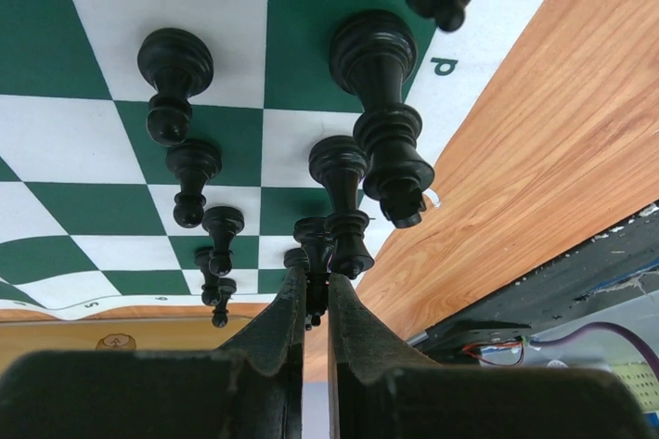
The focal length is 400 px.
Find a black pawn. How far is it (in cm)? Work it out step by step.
Location: (174, 56)
Opposite edges: (170, 28), (185, 135)
Span in the image = √((185 − 170)² + (135 − 28)²) = 108 px
Real span ≈ 2.3 cm
Distance = focal length × real span ÷ span in the image = 400 × 2.3 ÷ 108 = 8.5 cm
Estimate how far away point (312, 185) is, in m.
0.139
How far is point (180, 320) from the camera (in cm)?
27.1
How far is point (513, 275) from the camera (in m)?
0.247
